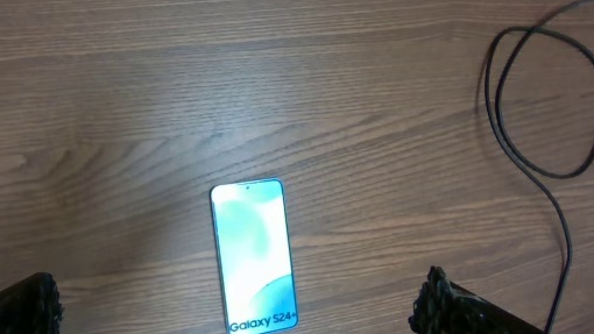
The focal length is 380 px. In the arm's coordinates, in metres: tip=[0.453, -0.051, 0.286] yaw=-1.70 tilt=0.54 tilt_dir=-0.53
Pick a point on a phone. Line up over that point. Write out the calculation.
Phone: pixel (260, 304)
Going straight down, the gripper lands at: (175, 206)
Error right in the picture ≈ 0.087 m
Error up in the picture ≈ -0.102 m
Picture right, in the arm's axes = (cos(yaw), sin(yaw)) = (cos(-1.70), sin(-1.70)) = (-0.129, -0.992)
Picture up, in the arm's axes = (-sin(yaw), cos(yaw)) = (0.992, -0.129)
Move = error right × picture right + error up × picture up = 0.087 × (-0.129, -0.992) + (-0.102) × (0.992, -0.129) = (-0.112, -0.073) m
Goal = tip + move = (0.453, -0.051) + (-0.112, -0.073) = (0.341, -0.124) m
Length of the move = √((-0.112)² + (-0.073)²) = 0.134 m
Lined up already (within 0.02 m)? 0.134 ≥ 0.02, so no
